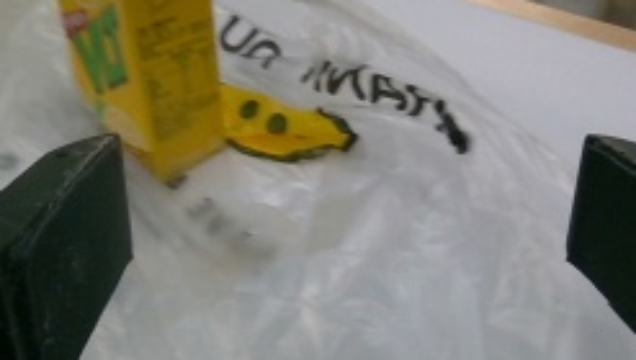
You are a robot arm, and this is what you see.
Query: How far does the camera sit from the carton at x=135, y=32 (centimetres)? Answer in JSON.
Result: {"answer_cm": 21.5}
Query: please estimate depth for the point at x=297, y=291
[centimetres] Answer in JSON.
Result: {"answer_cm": 20.5}
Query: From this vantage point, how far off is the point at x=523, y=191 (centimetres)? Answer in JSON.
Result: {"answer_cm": 23.9}
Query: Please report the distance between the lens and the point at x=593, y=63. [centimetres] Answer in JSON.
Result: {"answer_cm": 36.5}
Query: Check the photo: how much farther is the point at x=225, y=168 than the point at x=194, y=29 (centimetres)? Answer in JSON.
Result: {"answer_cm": 3.6}
